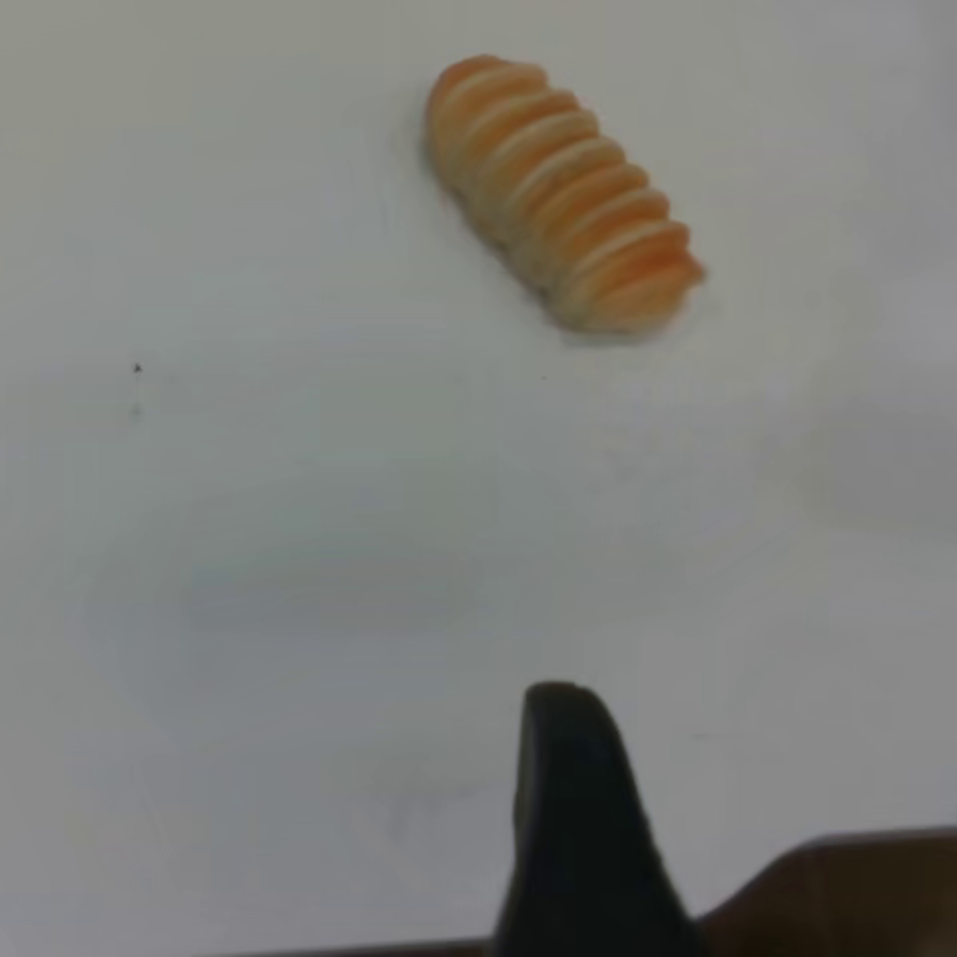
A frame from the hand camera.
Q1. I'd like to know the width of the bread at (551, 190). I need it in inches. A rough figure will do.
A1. Roughly 2 in.

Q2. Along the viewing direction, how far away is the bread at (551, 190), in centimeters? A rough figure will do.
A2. Roughly 44 cm.

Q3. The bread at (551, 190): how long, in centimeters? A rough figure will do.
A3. Roughly 13 cm.

